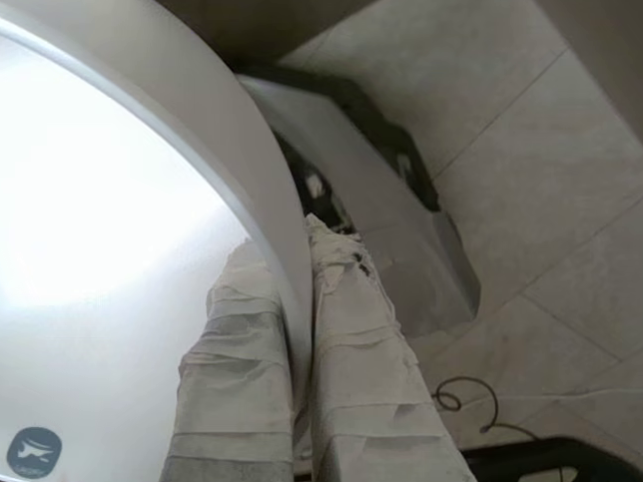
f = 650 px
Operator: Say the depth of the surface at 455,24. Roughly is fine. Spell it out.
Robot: One hundred fifteen centimetres
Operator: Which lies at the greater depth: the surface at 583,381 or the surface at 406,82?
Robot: The surface at 583,381
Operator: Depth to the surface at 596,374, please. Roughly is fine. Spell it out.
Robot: One hundred fifty-five centimetres
